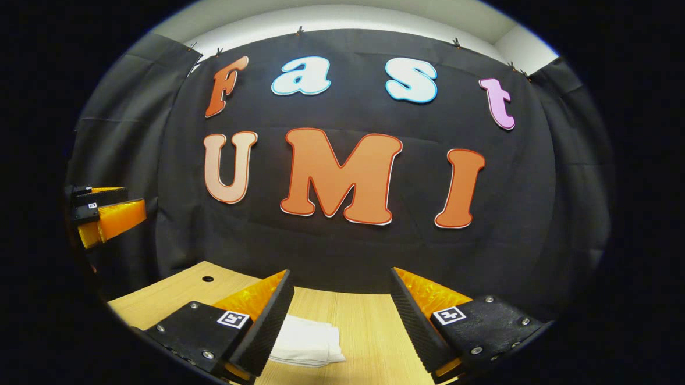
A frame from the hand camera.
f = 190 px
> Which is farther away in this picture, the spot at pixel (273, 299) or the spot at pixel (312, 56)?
The spot at pixel (312, 56), by depth.
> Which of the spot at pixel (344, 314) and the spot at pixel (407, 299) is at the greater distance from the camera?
The spot at pixel (344, 314) is deeper.
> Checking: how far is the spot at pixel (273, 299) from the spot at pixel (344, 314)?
About 60.1 cm apart.
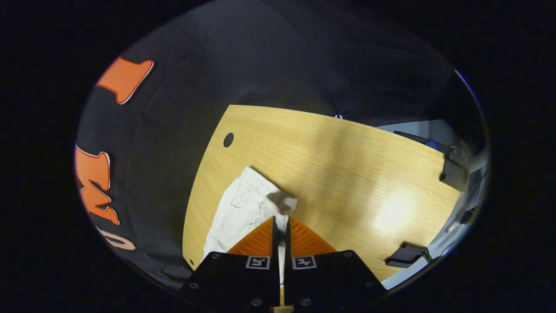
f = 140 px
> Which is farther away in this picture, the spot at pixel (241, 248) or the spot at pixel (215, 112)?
The spot at pixel (215, 112), by depth.
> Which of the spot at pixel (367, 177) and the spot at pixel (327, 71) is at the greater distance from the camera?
The spot at pixel (327, 71) is deeper.
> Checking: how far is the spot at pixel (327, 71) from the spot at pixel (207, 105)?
About 55.0 cm apart.
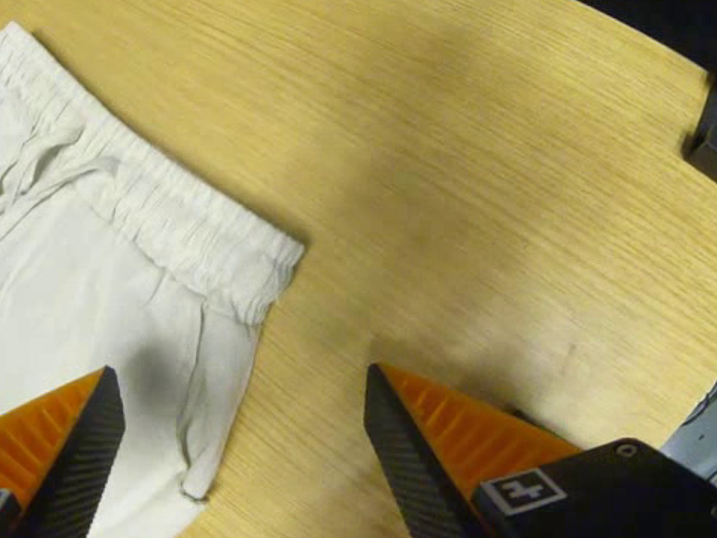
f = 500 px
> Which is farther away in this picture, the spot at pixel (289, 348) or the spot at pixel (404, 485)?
The spot at pixel (289, 348), by depth.
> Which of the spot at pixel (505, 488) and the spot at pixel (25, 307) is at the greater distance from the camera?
The spot at pixel (25, 307) is deeper.
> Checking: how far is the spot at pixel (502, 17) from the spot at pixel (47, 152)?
About 25.2 cm apart.
